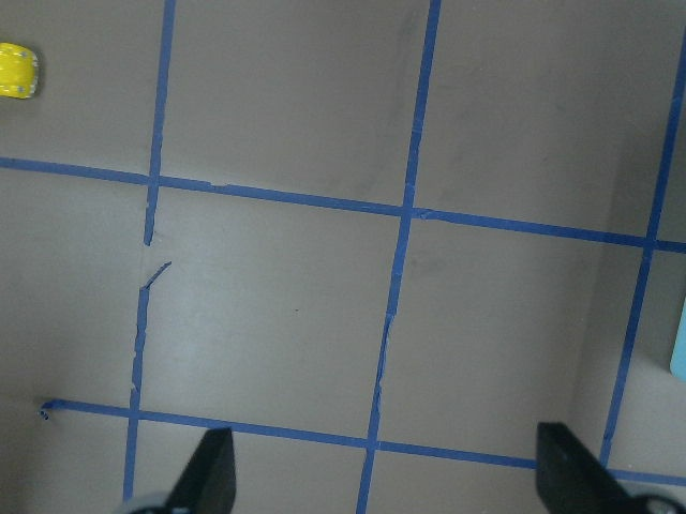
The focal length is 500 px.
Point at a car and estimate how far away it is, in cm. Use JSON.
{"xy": [17, 59], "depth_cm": 44.8}
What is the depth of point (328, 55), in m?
0.464
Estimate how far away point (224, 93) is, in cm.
47.0
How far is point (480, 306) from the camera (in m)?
0.492
